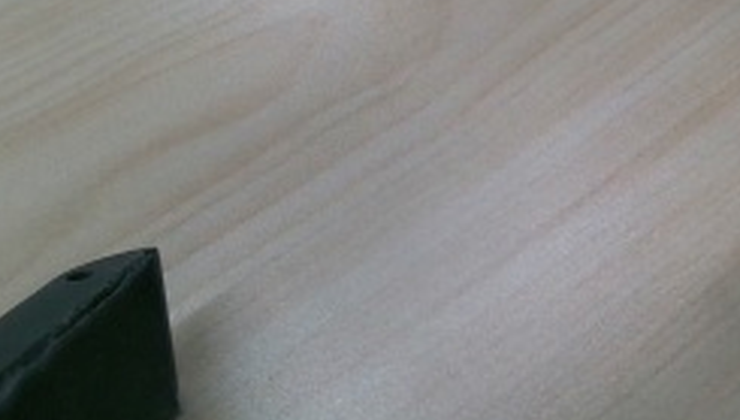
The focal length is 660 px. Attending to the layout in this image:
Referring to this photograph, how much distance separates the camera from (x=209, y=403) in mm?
101

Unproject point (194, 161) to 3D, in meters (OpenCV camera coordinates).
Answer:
(-0.031, -0.009, 0.122)

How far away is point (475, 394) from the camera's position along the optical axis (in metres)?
0.098

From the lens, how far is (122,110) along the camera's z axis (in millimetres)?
129

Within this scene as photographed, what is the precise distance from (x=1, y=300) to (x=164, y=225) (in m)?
0.028

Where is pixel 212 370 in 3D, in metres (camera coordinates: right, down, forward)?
(-0.024, 0.025, 0.103)

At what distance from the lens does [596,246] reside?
10.8 centimetres

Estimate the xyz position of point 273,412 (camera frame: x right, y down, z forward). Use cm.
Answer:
(-1.4, 3.1, 9.9)

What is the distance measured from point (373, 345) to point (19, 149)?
76mm

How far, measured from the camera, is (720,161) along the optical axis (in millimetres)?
114

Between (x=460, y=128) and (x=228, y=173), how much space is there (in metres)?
0.043

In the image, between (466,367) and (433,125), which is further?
(433,125)

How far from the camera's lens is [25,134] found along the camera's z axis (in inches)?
5.02

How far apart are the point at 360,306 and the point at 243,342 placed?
19mm

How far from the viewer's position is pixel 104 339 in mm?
73

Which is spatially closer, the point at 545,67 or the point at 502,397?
the point at 502,397

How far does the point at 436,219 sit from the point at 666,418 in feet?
0.158

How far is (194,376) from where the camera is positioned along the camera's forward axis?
4.05 inches

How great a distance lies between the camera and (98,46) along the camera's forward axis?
5.39 inches

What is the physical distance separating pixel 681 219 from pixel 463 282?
0.130 ft
